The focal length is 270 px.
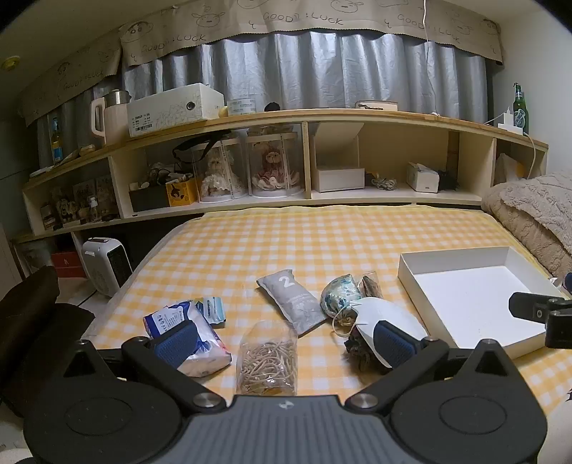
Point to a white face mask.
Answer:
[390, 318]

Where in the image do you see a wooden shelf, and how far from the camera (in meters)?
(307,160), 0.789 meters

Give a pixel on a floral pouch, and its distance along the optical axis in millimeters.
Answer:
(340,293), 423 millimeters

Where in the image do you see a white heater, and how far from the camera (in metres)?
(104, 264), 0.768 metres

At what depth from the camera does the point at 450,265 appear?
507 millimetres

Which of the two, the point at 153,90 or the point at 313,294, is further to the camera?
the point at 153,90

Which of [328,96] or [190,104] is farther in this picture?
[328,96]

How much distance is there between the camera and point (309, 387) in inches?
12.41

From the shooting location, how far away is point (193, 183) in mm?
921

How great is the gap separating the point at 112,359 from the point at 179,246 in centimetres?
61.1

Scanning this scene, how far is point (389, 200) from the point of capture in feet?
2.76

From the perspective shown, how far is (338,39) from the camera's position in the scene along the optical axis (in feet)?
2.69

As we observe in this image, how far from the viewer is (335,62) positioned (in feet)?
2.86

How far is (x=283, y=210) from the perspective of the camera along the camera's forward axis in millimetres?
830

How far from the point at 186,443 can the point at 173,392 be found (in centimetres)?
2.1

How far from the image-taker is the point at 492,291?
0.43 meters

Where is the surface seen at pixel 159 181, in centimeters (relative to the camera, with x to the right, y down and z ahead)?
(-48.9, -30.6, 93.0)

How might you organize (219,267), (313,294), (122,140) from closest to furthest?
(313,294) < (219,267) < (122,140)

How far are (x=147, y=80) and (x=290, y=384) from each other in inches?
52.60

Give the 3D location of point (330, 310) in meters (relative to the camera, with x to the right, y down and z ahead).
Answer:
(0.073, 0.082, 0.423)

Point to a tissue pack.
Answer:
(210, 356)

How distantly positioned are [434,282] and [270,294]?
0.33 meters
